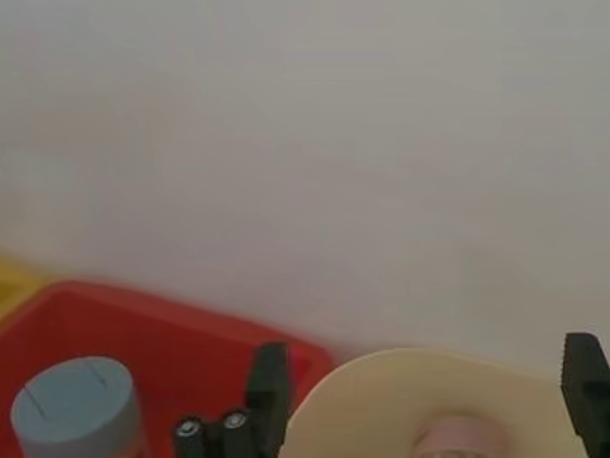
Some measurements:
**Question:** How far from the camera would you say point (x=62, y=112) is? Use cm.
**Answer:** 35.7 cm

**Question:** Checking: how far is point (x=299, y=45) from my camera right now? Use cm.
**Answer:** 27.9 cm

**Question:** Find the distance between point (x=520, y=255) and the camera. Use cm.
**Answer:** 28.1 cm

**Question:** How far from the camera would you say point (x=145, y=352) is? Use cm.
**Answer:** 38.2 cm

